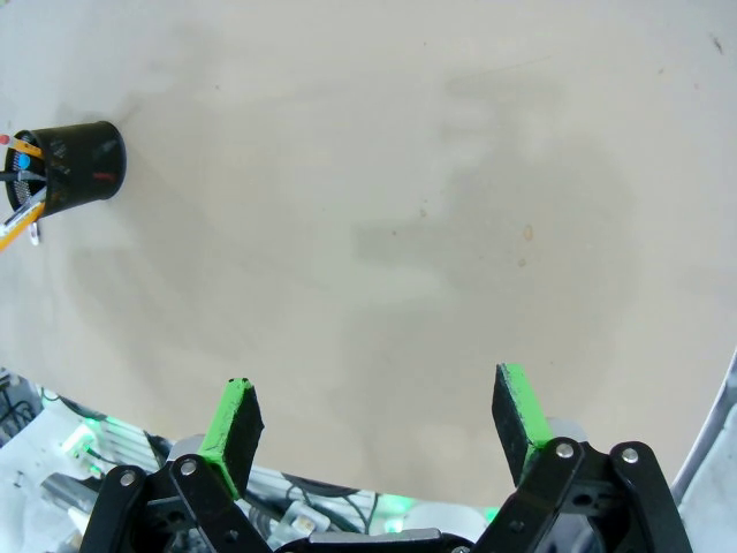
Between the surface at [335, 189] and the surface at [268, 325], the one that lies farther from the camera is the surface at [268, 325].
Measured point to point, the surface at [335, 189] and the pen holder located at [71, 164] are 22.6 centimetres apart.
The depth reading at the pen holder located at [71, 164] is 27.4 centimetres.
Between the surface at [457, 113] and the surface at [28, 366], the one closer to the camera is the surface at [457, 113].
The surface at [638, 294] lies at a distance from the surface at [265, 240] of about 30.5 centimetres.
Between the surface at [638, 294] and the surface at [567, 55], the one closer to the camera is the surface at [567, 55].
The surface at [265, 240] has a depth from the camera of 33.3 centimetres.
